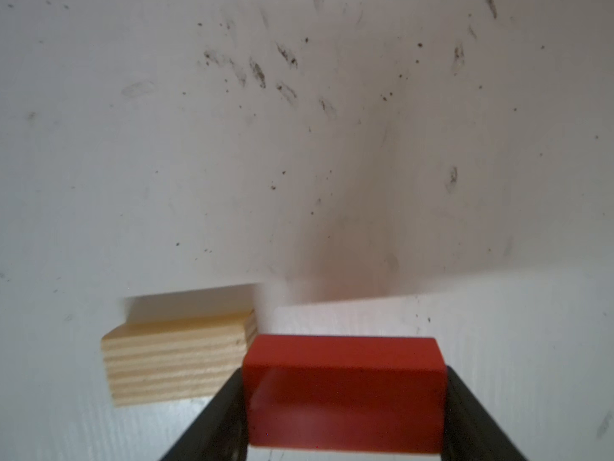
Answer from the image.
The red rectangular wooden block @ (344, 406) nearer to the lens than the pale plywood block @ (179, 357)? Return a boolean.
True

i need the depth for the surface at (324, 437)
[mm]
83 mm

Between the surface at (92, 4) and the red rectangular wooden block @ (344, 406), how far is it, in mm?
174 mm

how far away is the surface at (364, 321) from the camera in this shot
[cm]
14.1 cm

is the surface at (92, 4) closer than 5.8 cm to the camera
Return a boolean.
False

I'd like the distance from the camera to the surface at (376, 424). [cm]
8.1 cm

